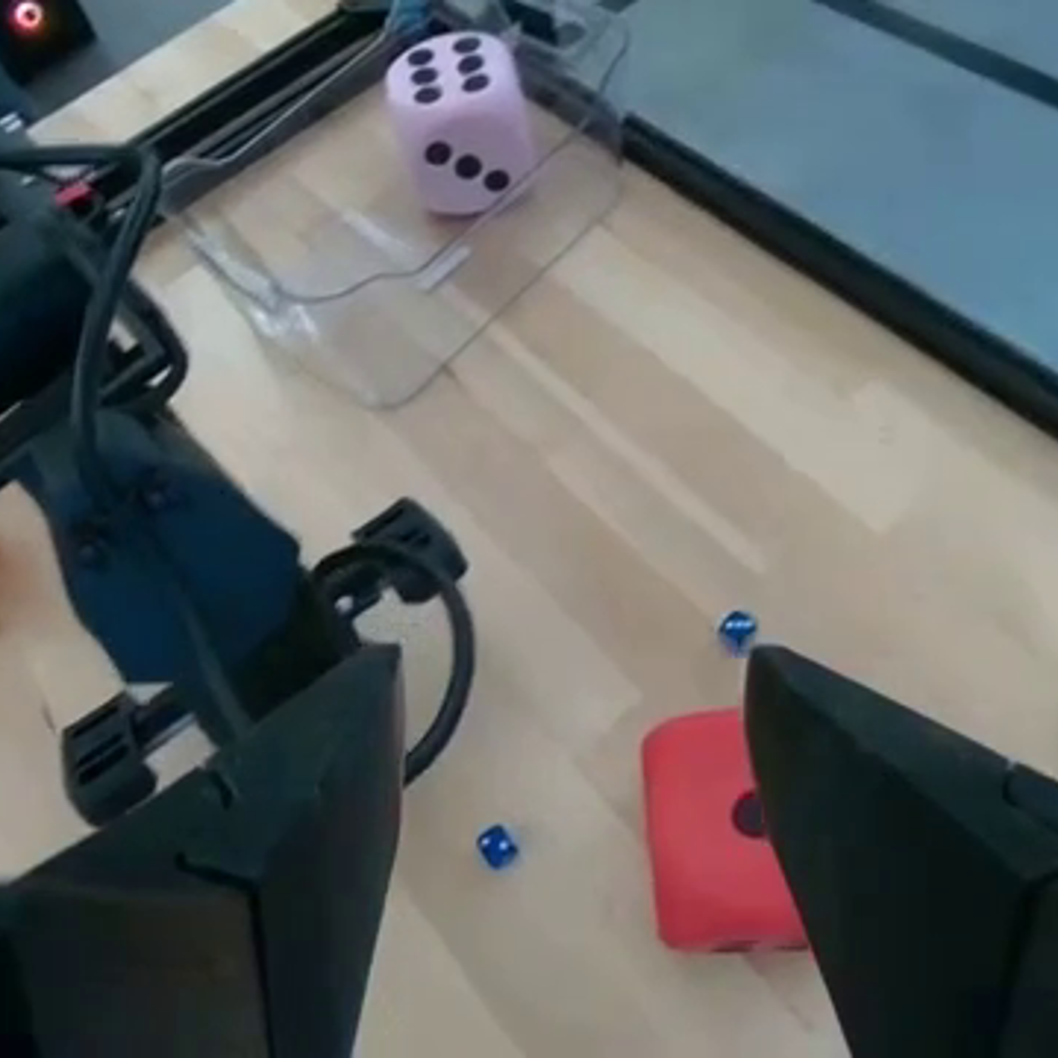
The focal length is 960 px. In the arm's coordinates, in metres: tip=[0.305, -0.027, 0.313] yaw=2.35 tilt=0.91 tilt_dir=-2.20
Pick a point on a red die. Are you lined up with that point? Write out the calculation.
Red die: at (721, 894)
Spot straight below the gripper: (685, 972)
Gap right in the image ~ 0.015 m
Gap up in the image ~ 0.017 m
Image right, in the arm's axes = (cos(yaw), sin(yaw)) = (cos(2.35), sin(2.35)) = (-0.703, 0.711)
Image up, in the arm's axes = (-sin(yaw), cos(yaw)) = (-0.711, -0.703)
Move = gap right * image right + gap up * image up = 0.015 * (-0.703, 0.711) + 0.017 * (-0.711, -0.703) = (-0.023, -0.001) m
Target = tip + move = (0.305, -0.027) + (-0.023, -0.001) = (0.282, -0.028) m
Length of the move = sqrt((-0.023)**2 + (-0.001)**2) = 0.023 m
Lined up (within 0.02 m)? 0.023 >= 0.02, so no
